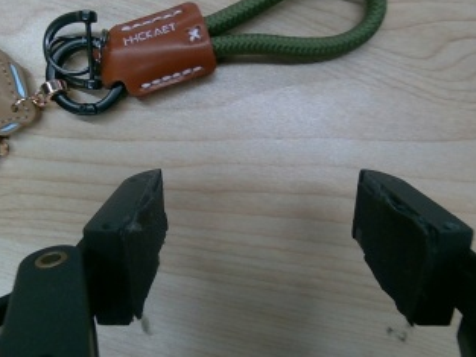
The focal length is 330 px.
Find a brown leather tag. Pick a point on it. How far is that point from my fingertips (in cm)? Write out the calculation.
Where the fingertips would meet: pixel (259, 193), depth ≈ 11.2 cm
Brown leather tag: pixel (157, 50), depth ≈ 11.0 cm
Ahead = object depth − fingertip depth = 11.0 − 11.2 = -0.2 cm
Right of the fingertips ≈ -3.4 cm
Down from the fingertips ≈ -4.8 cm
Total distance = √(ahead² + right² + down²) = √((-0.2)² + (-3.4)² + (-4.8)²) = 5.9 cm
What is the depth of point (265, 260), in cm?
12.4
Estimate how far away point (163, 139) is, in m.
0.122
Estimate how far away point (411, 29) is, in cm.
12.5
